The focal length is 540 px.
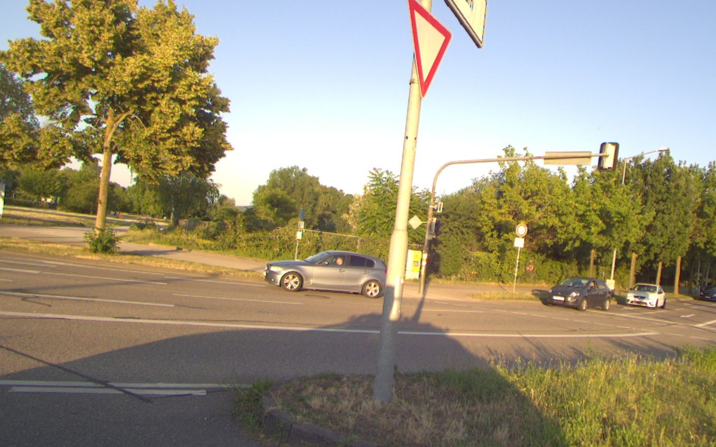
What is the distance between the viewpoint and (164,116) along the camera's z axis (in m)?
19.8

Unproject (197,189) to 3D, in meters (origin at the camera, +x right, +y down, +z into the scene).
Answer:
(-14.07, -2.80, 50.60)

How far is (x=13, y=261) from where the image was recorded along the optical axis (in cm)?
1656

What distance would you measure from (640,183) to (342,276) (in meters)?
28.5

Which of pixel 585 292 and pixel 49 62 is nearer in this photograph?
pixel 49 62

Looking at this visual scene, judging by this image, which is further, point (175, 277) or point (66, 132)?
point (66, 132)

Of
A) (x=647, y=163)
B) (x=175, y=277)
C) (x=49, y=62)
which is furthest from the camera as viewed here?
(x=647, y=163)

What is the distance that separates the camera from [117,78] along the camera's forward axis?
18831mm

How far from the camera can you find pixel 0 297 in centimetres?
970

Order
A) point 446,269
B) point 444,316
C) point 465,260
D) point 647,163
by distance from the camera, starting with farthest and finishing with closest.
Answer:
point 647,163
point 465,260
point 446,269
point 444,316

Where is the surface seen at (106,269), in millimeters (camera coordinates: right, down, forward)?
(-7700, 1401, 17741)

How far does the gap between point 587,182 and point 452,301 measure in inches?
638

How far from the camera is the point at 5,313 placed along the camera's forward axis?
8.29 m

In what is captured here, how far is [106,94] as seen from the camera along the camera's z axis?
19.7 m

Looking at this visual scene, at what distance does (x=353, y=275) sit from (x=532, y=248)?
84.6 ft

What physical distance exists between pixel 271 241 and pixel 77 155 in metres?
11.9

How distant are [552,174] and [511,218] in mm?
6425

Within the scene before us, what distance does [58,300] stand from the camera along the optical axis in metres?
10.1

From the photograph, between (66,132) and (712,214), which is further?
(712,214)

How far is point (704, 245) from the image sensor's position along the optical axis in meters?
50.7

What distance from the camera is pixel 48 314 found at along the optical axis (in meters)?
8.51

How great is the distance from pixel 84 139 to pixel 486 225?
69.8ft

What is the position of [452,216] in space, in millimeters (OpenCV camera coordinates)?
(5590, -403, 31543)
